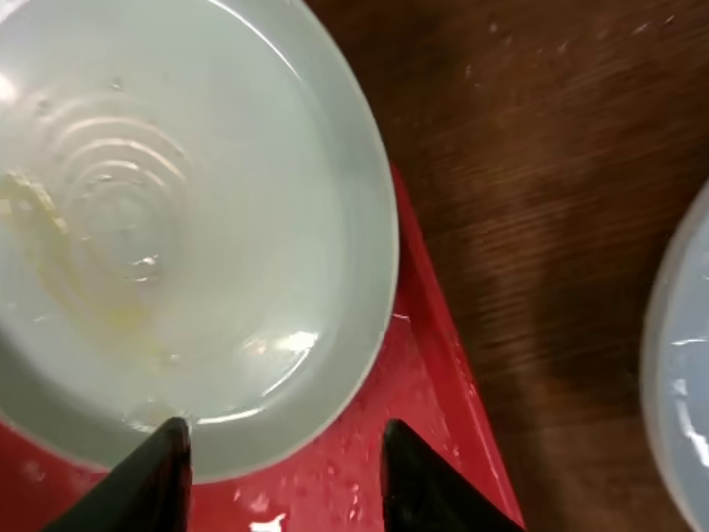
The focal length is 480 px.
Question: Which direction must the top pale plate at x=700, y=374 be moved, horizontally, to be centred in the photograph?
Answer: left

Question: Moving 63 mm along the pointing direction, do the gripper's fingertips overshoot the top pale plate at x=700, y=374? Reply YES or NO.
Answer: YES.

